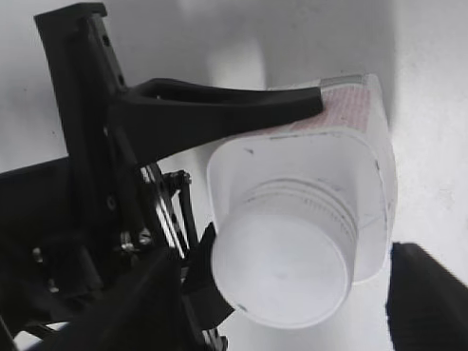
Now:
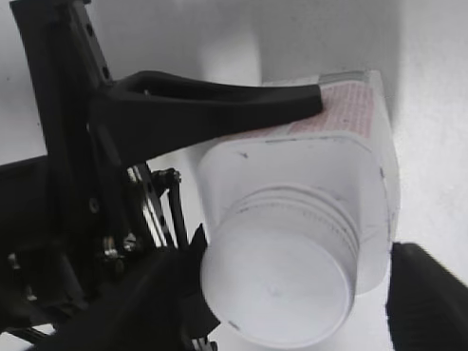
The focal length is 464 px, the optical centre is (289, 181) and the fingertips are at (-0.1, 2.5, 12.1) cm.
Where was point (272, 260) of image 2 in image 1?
[276, 244]
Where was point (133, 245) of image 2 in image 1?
[148, 240]
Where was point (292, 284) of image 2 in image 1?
[295, 266]
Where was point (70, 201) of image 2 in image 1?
[88, 196]
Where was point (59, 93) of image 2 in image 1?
[78, 97]
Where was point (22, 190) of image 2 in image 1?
[42, 186]
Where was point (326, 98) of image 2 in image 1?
[326, 99]
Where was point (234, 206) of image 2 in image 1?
[241, 197]
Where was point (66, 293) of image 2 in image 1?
[87, 284]
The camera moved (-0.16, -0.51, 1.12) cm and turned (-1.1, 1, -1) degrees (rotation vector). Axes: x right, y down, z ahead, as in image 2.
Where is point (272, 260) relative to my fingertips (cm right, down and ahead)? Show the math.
Match in image 1: (276, 244)
Lens distortion: small
With the camera's turn undone = (276, 244) rotated by (1.1, -1, 1) degrees = (267, 235)
Parallax in y = 235 - 260 = -25 px
Pixels from centre = 235 - 181 = 54 px
Depth = (focal length * move down - pixels from centre * move ahead) / parallax = (464 * (-0.51) - 54 * 1.12) / (-25) = (-236.64 - 60.48) / (-25) = -297.12 / (-25) = 11.9 cm
Right of the camera = (x - centre x) * depth / focal length = (272 - 289) * 11.9 / 464 = -0.4 cm
Down from the camera = (y - centre y) * depth / focal length = (260 - 181) * 11.9 / 464 = 2.0 cm
From the fingertips = (right, down, depth) - fingertips = (-0.4, 2.0, 11.9) - (-0.1, 2.5, 12.1) = (-0.3, -0.5, -0.2) cm
Between the fingers? yes
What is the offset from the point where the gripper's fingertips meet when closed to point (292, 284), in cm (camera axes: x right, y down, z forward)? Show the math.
Match in image 1: (295, 266)
Lens distortion: small
With the camera's turn undone = (295, 266) rotated by (1.1, -1, 1) degrees = (285, 257)
Parallax in y = 257 - 284 = -27 px
Pixels from centre = 257 - 181 = 76 px
Depth = (focal length * move down - pixels from centre * move ahead) / parallax = (464 * (-0.51) - 76 * 1.12) / (-27) = (-236.64 - 85.12) / (-27) = -321.76 / (-27) = 11.9 cm
Right of the camera = (x - centre x) * depth / focal length = (292 - 289) * 11.9 / 464 = 0.1 cm
Down from the camera = (y - centre y) * depth / focal length = (284 - 181) * 11.9 / 464 = 2.6 cm
From the fingertips = (right, down, depth) - fingertips = (0.1, 2.6, 11.9) - (-0.1, 2.5, 12.1) = (0.2, 0.1, -0.2) cm
Between the fingers? yes
